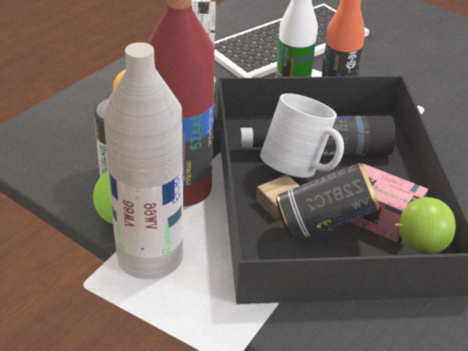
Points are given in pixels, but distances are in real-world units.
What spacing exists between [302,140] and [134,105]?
307mm

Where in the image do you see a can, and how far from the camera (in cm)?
(327, 202), 95.8 cm

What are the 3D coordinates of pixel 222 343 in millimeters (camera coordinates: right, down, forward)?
(-13, 199, 893)

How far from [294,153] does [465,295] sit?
0.960 ft

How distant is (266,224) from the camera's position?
1.045 metres

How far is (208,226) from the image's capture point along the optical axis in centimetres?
104.3

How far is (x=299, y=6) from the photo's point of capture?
1167 millimetres

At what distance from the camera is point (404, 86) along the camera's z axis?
3.941 ft

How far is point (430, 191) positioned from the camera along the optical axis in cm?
109.3

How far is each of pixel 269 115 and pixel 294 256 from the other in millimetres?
318

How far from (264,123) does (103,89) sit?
0.944ft

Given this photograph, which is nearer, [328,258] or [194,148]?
[328,258]

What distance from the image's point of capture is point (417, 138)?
114.3 cm

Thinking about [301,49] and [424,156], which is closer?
[424,156]

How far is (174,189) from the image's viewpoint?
0.891 metres

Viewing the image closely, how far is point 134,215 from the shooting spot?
89.5 cm

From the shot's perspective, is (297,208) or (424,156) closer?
(297,208)

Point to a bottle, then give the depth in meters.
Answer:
[145,168], 0.847 meters

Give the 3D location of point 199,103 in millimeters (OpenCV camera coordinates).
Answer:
(-44, -92, 968)
